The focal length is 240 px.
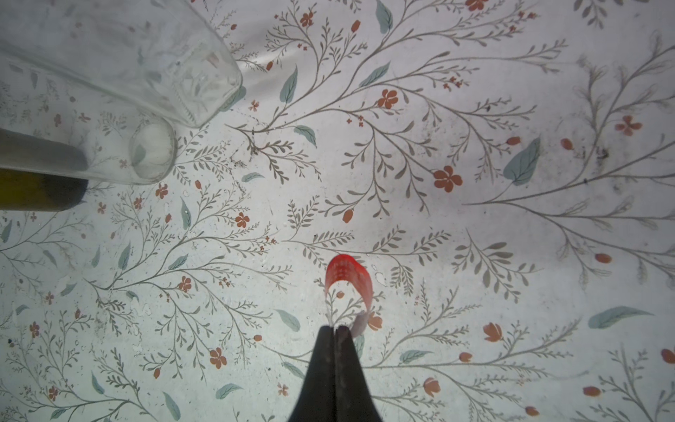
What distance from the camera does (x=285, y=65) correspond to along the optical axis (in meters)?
0.224

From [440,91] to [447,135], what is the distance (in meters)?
0.033

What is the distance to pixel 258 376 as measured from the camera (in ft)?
0.702

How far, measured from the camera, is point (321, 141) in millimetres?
210

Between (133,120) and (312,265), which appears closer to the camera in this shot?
(312,265)

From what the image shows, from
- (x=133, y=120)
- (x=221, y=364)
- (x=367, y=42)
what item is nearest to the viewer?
(x=367, y=42)

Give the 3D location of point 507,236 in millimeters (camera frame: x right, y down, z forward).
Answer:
(123, 20, 168)

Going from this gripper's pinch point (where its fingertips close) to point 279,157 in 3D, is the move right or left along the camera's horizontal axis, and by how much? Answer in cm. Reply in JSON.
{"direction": "left", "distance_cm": 5.2}

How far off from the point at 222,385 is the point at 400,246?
20.8cm

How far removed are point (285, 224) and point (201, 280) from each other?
0.105 m

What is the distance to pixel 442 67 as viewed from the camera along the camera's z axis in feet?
0.610

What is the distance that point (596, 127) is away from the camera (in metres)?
0.158

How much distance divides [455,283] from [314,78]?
19.9 cm

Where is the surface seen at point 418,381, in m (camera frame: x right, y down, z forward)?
(0.064, 0.123, 0.178)

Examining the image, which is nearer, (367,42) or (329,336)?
(329,336)

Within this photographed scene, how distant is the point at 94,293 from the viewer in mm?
276

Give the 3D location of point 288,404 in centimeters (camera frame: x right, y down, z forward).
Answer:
(-4.0, 16.0, 20.5)

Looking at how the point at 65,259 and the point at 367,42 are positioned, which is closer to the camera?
the point at 367,42

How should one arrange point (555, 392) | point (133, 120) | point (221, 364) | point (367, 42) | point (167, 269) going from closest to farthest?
point (555, 392) → point (367, 42) → point (221, 364) → point (167, 269) → point (133, 120)

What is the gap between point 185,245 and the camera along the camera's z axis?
244 millimetres

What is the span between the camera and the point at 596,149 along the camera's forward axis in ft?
0.516

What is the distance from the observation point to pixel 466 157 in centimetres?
17.8

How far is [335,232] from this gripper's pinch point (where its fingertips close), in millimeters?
111

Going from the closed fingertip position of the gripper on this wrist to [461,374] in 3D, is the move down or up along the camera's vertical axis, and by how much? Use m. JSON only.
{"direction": "down", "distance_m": 0.063}

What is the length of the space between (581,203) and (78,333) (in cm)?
50.5

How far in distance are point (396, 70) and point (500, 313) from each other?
189mm

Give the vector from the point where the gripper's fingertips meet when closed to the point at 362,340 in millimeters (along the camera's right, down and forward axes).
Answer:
(22, 51, 96)
